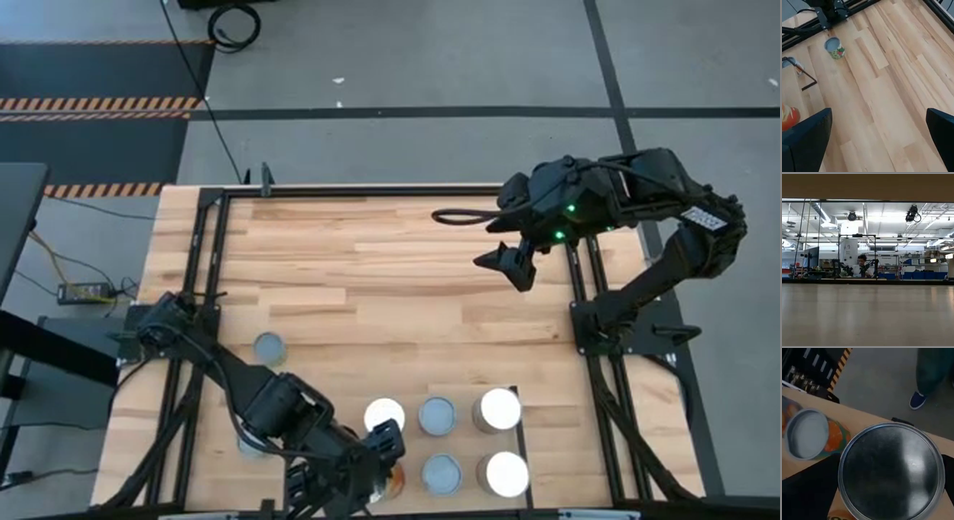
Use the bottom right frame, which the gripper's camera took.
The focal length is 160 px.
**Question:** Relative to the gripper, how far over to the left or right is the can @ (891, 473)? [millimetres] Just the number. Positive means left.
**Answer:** 3

